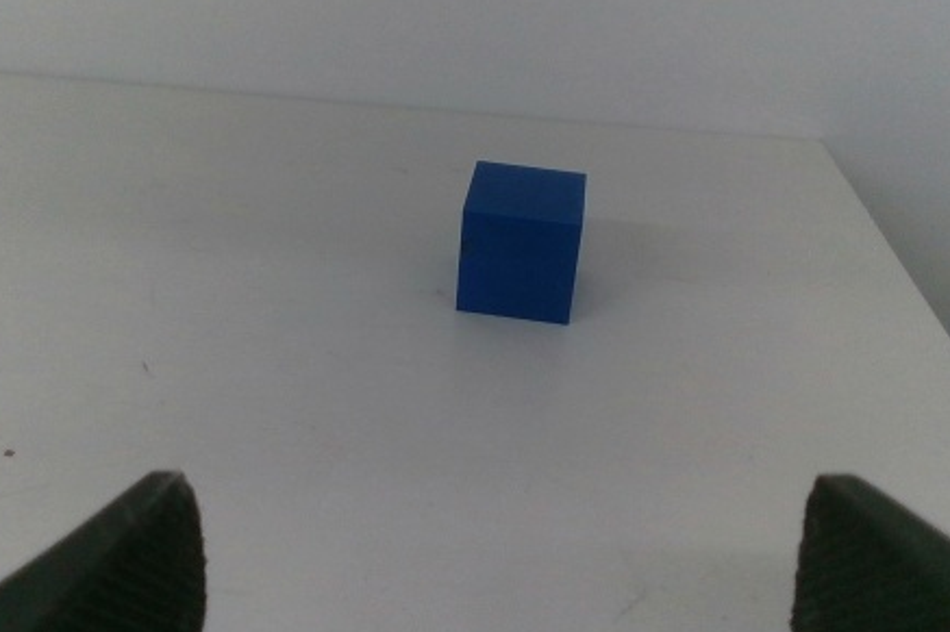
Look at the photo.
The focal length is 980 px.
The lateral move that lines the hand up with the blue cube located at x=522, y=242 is 2.1 cm to the right.
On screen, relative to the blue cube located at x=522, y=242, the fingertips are lower.
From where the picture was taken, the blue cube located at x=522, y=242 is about 42.1 cm away.
